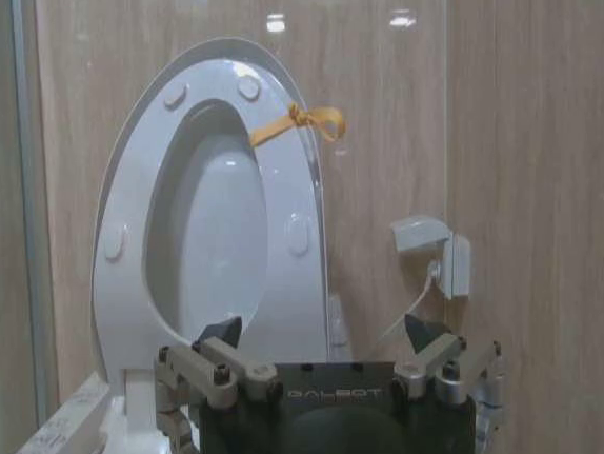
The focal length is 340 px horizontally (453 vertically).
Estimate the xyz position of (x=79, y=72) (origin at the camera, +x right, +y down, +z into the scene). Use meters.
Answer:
(-0.580, -0.303, 0.894)

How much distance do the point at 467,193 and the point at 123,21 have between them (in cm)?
88.5

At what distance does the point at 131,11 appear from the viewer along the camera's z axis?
2.863 feet

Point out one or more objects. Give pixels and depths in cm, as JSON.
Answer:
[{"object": "upright lid", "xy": [145, 175], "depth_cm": 51.9}, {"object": "ribbon", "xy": [300, 121], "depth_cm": 49.2}]

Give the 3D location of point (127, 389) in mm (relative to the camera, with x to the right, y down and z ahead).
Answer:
(-269, 188, 531)

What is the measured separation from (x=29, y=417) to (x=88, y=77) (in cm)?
67.6

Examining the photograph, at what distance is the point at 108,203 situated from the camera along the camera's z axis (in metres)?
0.52

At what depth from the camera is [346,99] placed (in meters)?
0.80

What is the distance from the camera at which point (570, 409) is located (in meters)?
0.39

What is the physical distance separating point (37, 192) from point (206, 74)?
64.3 centimetres

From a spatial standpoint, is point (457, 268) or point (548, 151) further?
point (457, 268)

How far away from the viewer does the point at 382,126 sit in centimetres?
79.1

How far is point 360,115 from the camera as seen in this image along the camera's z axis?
0.80 metres

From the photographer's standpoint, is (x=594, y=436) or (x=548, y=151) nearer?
(x=594, y=436)

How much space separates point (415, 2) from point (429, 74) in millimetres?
131

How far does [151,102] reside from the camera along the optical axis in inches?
21.51

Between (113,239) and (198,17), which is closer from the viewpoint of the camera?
(113,239)

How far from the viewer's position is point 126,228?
0.51m
